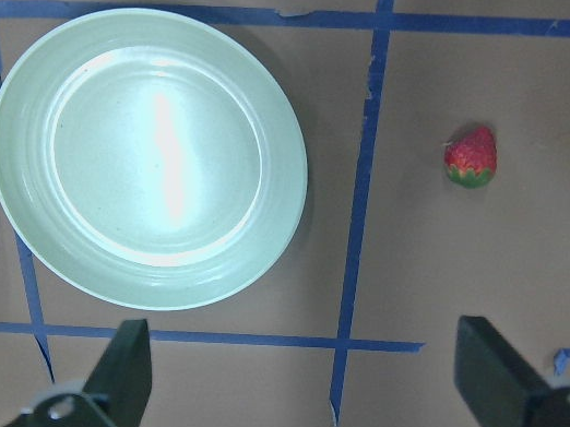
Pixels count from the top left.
**How far is the plate at (149, 163) in front of your fingers, counting only the gripper's forward direction?**
18.3 centimeters.

**left/right + up/down from the gripper's centerline to the plate at (149, 163)**
9.2 centimeters left and 2.9 centimeters up.

